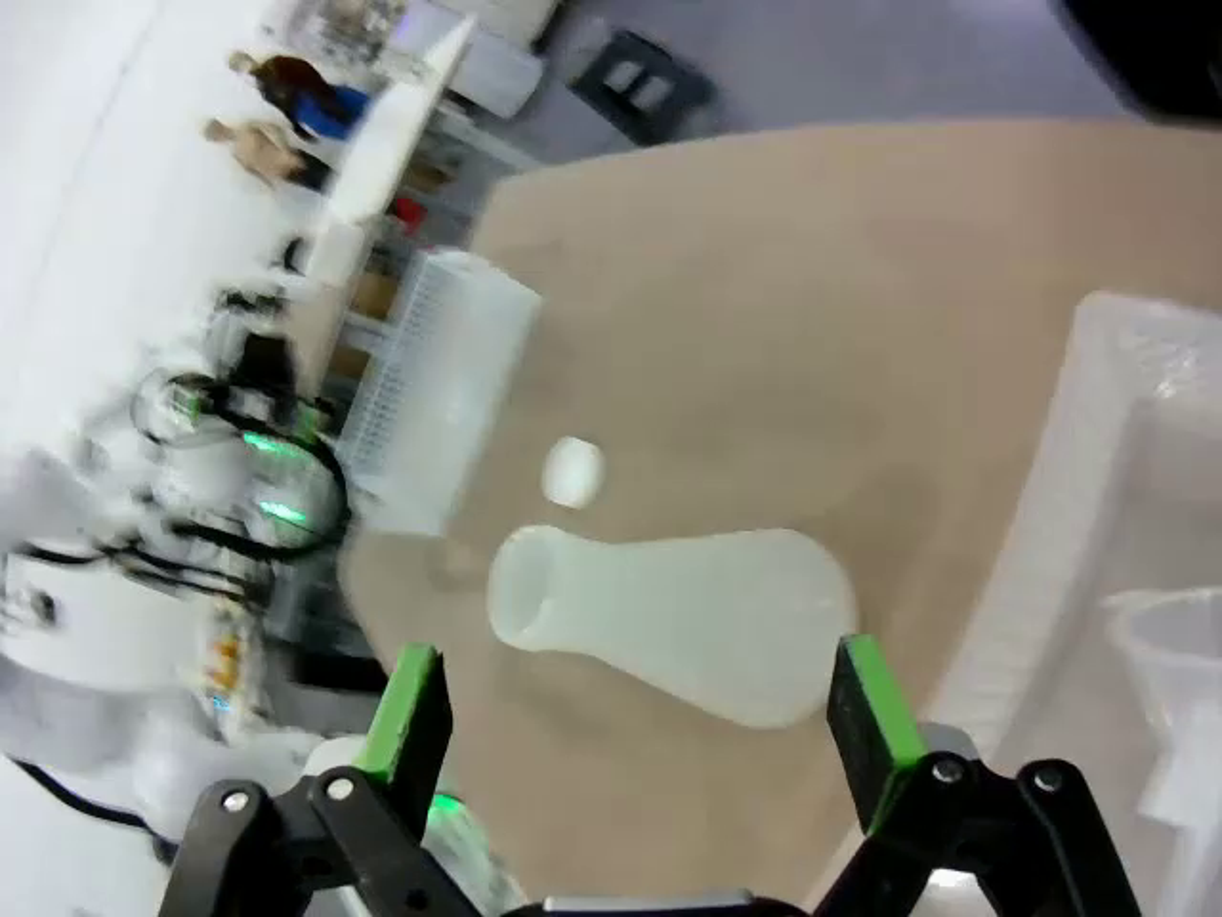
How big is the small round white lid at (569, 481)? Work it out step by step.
Real span ~ 5.1 cm
Edges: (562, 504), (583, 441)
Span in the image = sqrt((583 - 562)**2 + (504 - 441)**2) = 66 px
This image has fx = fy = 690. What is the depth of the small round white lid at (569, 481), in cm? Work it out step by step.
Distance from the camera = focal length * real span / span in the image = 690 * 5.1 / 66 = 53.3 cm
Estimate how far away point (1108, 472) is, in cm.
23.1
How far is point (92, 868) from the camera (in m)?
1.88
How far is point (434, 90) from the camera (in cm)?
140.2
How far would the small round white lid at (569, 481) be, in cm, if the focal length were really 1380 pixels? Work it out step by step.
Distance from the camera = focal length * real span / span in the image = 1380 * 5.1 / 66 = 106.6 cm
